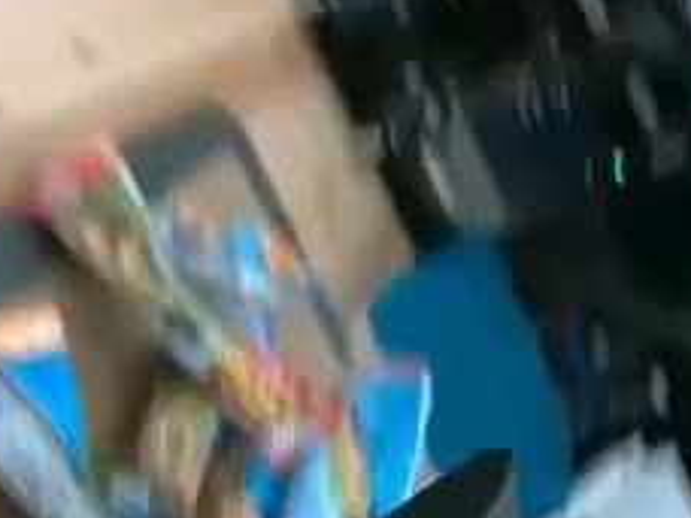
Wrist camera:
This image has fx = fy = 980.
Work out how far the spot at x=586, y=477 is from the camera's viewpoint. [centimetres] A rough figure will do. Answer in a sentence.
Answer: The distance from the camera to the spot at x=586, y=477 is 78 cm.
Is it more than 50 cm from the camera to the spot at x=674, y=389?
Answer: Yes
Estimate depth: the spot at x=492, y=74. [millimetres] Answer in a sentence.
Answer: The spot at x=492, y=74 is at a depth of 719 mm.
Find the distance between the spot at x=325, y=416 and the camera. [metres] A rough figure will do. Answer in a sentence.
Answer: The distance between the lens and the spot at x=325, y=416 is 0.38 m.
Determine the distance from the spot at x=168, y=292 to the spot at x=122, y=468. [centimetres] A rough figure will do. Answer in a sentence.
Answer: The distance separating the spot at x=168, y=292 and the spot at x=122, y=468 is roughly 6 cm.
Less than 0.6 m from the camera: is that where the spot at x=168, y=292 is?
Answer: Yes
